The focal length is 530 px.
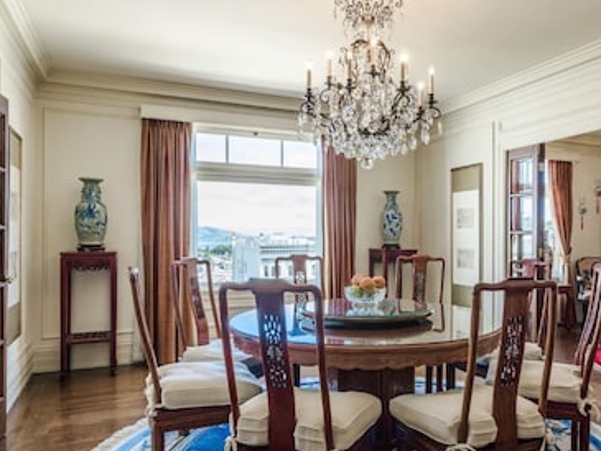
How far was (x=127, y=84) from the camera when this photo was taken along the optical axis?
17.5 ft

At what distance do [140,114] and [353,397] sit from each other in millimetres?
4054

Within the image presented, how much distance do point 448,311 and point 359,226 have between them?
306cm

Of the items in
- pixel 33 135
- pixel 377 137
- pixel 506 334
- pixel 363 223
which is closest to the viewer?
pixel 506 334

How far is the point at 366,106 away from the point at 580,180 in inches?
219

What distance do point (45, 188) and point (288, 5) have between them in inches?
121

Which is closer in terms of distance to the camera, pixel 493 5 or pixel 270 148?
pixel 493 5

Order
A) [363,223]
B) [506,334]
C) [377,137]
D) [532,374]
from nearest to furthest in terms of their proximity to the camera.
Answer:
[506,334], [532,374], [377,137], [363,223]

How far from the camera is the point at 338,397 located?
2283mm

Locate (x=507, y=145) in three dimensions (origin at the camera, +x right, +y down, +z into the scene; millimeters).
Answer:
(2039, -786, 4893)

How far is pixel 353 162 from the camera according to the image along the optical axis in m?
6.12

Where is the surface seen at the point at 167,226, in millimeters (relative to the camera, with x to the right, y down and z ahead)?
(-1260, 5, 5403)

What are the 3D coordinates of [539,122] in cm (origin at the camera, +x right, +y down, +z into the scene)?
(217, -94, 448)

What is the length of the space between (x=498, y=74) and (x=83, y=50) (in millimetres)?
3554

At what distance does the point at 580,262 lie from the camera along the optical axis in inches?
273

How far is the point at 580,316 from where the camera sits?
6735 millimetres

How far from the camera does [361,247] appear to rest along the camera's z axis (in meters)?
6.25

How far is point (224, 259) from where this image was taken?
5882mm

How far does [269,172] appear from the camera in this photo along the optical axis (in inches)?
237

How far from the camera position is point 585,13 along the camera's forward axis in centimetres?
320

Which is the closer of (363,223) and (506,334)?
(506,334)

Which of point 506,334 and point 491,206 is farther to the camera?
point 491,206

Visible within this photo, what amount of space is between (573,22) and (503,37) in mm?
513
